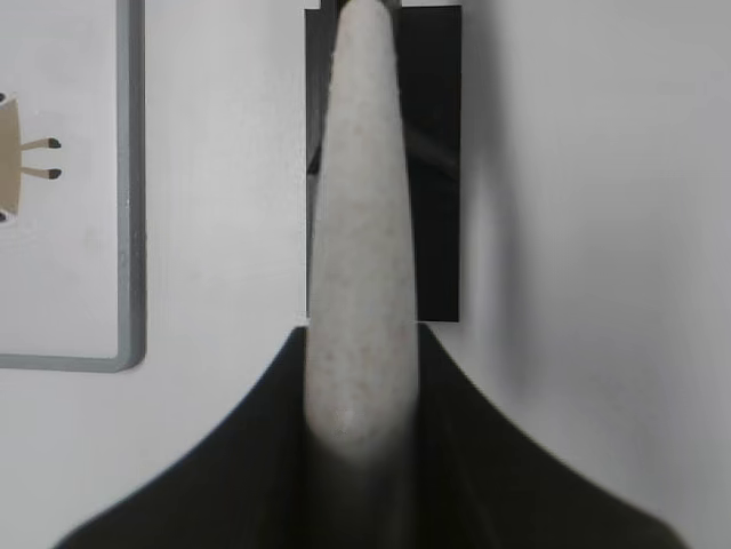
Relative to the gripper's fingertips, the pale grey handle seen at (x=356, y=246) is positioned 0.1 cm left, 3.7 cm up and 1.6 cm back.
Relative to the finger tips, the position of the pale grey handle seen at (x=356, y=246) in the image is higher.
